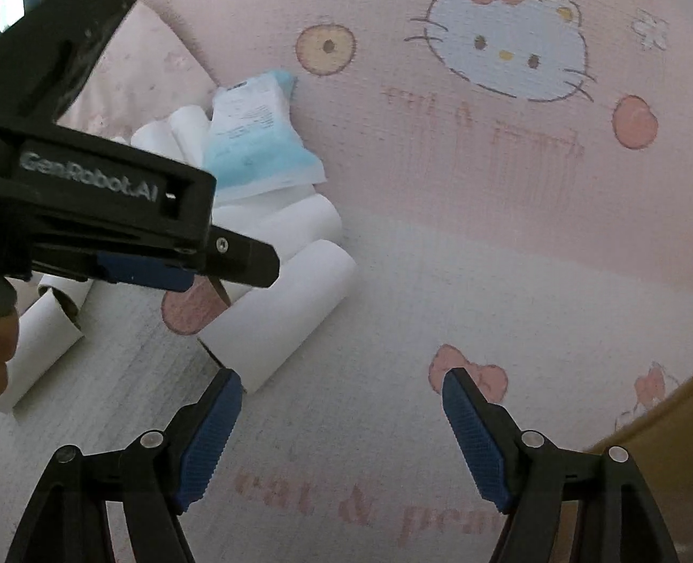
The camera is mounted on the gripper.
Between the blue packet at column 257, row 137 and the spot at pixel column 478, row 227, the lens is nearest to the blue packet at column 257, row 137.
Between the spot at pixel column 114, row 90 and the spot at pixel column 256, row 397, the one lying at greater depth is the spot at pixel column 114, row 90.
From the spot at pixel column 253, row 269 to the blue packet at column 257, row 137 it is 0.193 m.
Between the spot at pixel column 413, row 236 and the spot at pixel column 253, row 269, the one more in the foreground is the spot at pixel column 253, row 269.
